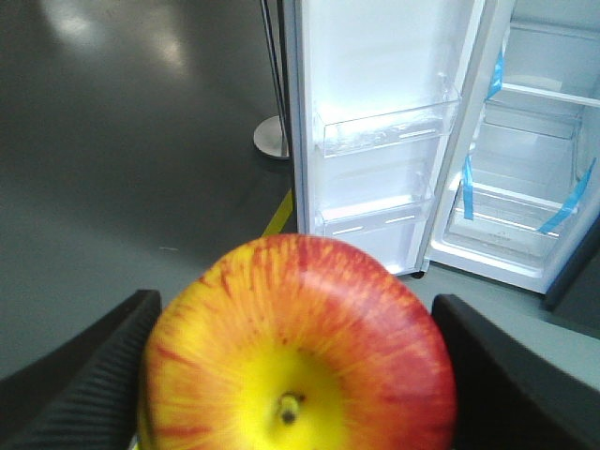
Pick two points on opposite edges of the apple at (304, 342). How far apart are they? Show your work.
Actual span ≈ 6.1 cm
Endpoints: (147, 342), (442, 342)
Apparent span = 442 − 147 = 295 px
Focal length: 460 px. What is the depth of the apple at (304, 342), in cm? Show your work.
Distance from the camera = focal length × actual span ÷ apparent span = 460 × 6.1 ÷ 295 = 9.5 cm
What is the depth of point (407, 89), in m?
0.92
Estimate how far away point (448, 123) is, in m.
0.95
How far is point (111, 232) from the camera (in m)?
1.69
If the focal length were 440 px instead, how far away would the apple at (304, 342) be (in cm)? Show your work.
Distance from the camera = focal length × actual span ÷ apparent span = 440 × 6.1 ÷ 295 = 9.1 cm
